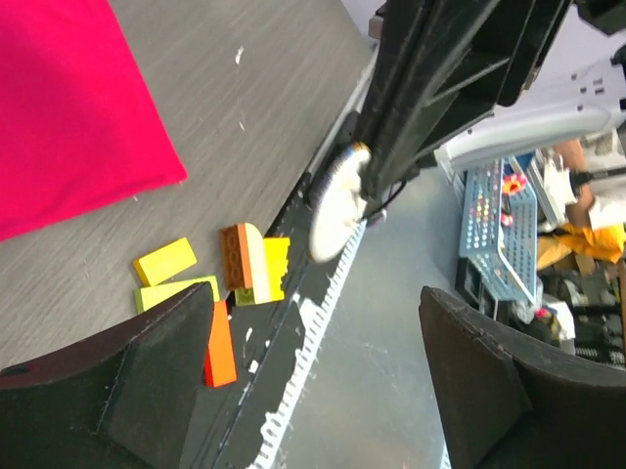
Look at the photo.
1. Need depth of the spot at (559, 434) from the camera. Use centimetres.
Approx. 6.0 cm
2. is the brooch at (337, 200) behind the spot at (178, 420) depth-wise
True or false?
True
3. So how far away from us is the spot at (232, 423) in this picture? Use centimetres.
Approx. 40.4 cm
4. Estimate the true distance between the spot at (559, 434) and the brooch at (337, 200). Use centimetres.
Approx. 9.3 cm
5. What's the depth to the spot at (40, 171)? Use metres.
Approx. 0.322 m
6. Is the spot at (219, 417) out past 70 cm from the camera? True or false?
False
